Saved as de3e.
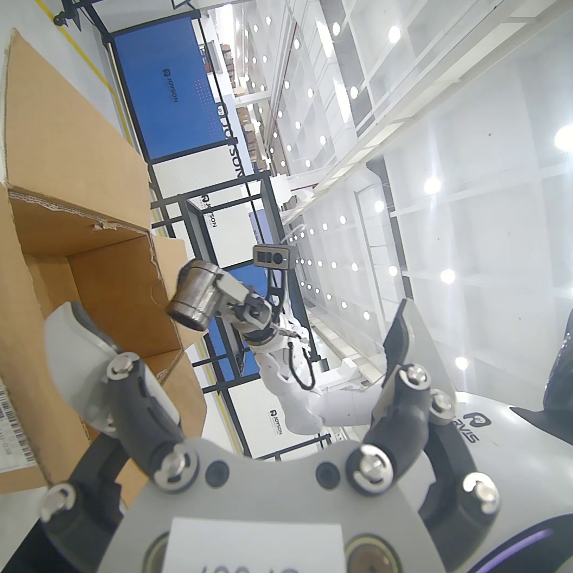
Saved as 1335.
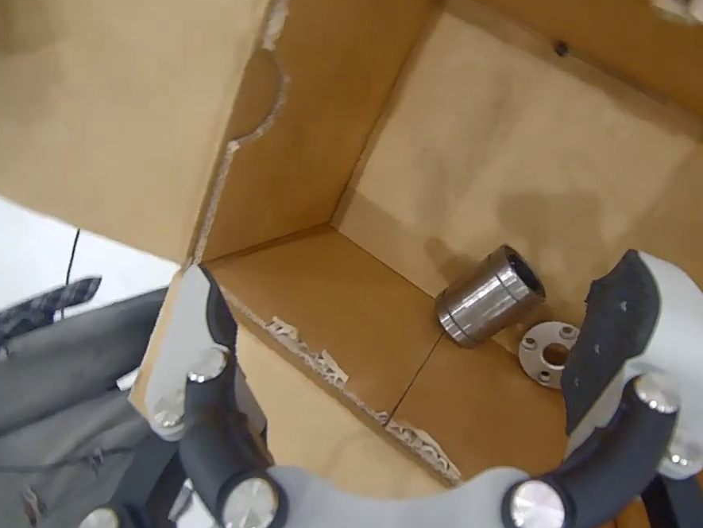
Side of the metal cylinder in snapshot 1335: right.
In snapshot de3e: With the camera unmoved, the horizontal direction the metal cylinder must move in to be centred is right.
